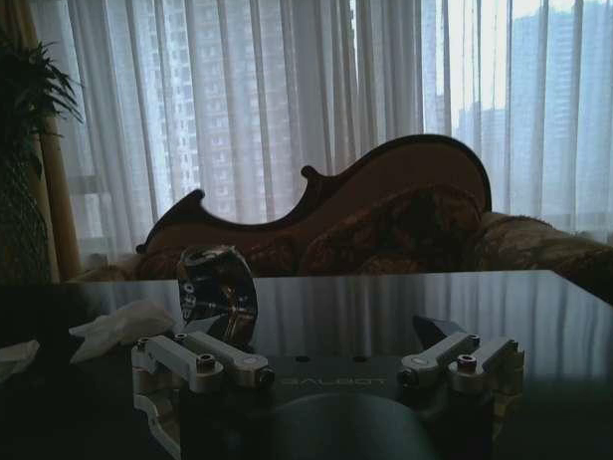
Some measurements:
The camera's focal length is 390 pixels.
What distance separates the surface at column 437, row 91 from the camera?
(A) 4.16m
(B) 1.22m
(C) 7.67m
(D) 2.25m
D
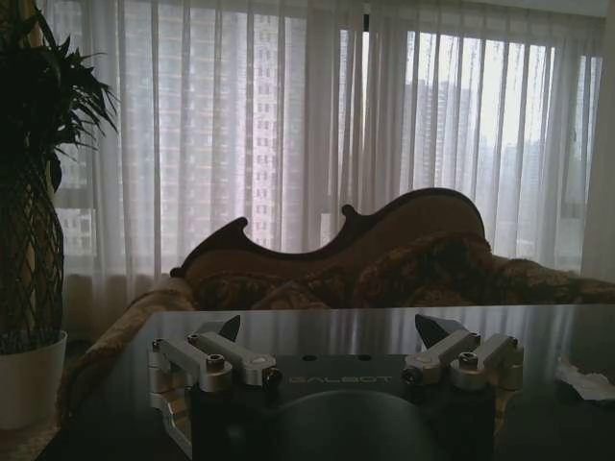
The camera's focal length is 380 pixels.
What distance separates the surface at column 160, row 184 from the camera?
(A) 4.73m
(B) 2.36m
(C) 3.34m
B
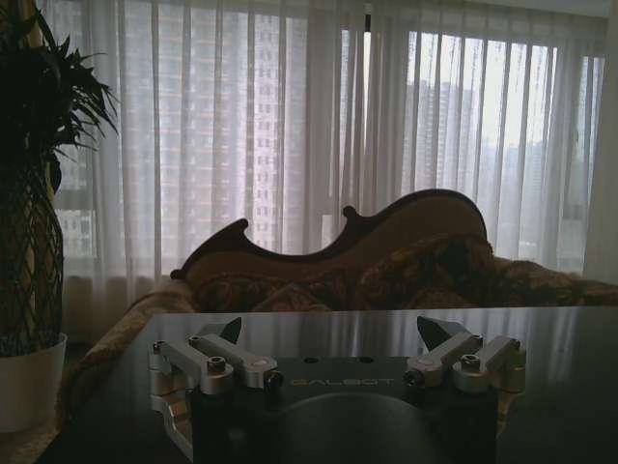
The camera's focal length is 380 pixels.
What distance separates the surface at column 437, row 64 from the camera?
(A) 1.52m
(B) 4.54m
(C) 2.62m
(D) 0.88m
C
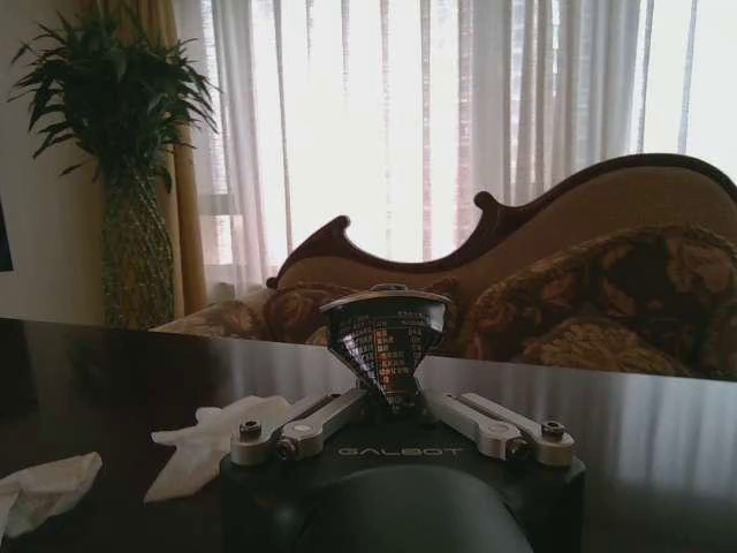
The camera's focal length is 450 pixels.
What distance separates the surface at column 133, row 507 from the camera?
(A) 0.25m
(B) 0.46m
A
